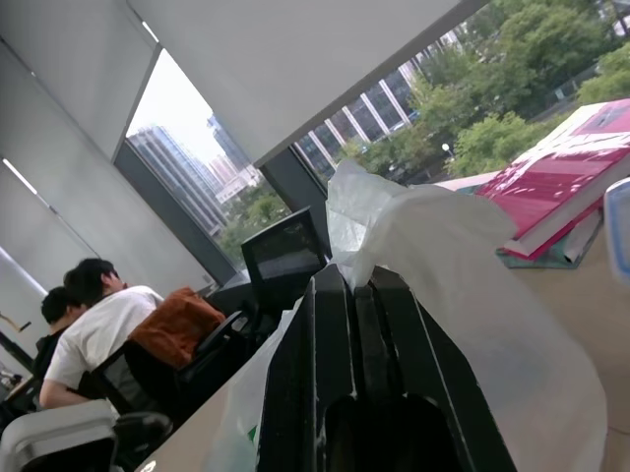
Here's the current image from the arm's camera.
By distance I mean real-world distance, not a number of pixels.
How far does the spot at pixel 419,217 sit from the spot at pixel 366,324? Round it.
=> Roughly 4 centimeters.
In terms of distance to the camera, which is greater: the spot at pixel 419,217 or the spot at pixel 366,324?
=> The spot at pixel 419,217.
How far does the camera sit from the spot at pixel 595,228? Round it.
=> Roughly 39 centimeters.
Give me the range from the camera to the spot at pixel 347,192. Round it.
=> Roughly 11 centimeters.
